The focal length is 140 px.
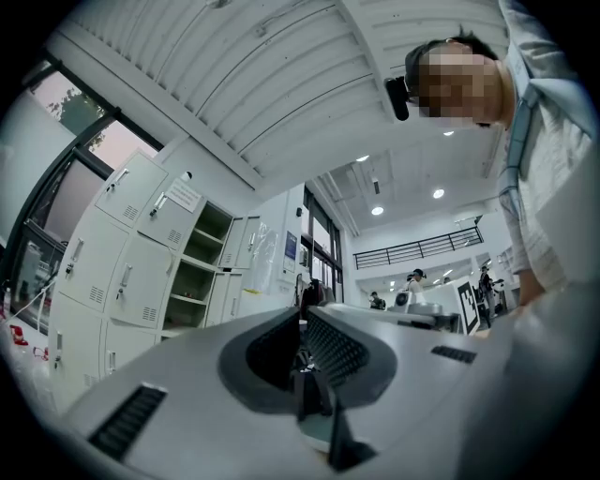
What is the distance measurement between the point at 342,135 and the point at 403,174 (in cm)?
391.4

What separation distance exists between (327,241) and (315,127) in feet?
13.122

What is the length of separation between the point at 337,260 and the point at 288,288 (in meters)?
3.614

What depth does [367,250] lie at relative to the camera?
601.4 centimetres

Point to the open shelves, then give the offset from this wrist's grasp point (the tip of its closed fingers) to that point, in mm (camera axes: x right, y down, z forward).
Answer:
(199, 262), offset (-642, 90, 659)

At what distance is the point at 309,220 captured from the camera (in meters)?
4.089

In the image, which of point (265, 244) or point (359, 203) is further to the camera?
point (359, 203)

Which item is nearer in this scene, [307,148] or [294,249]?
[307,148]

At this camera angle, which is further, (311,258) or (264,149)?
(311,258)

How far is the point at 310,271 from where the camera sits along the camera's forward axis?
11.122 ft

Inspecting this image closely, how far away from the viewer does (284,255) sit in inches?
90.42

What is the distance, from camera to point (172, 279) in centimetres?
61.1

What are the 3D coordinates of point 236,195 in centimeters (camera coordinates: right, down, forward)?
(-82.8, -57.8, 169.4)

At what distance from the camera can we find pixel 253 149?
158.4 cm

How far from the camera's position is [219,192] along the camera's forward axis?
148.3 centimetres

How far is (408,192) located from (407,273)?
3.139 metres

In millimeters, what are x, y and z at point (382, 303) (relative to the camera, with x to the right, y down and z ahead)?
(3085, 2382, 4632)

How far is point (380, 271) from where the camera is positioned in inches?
214.31
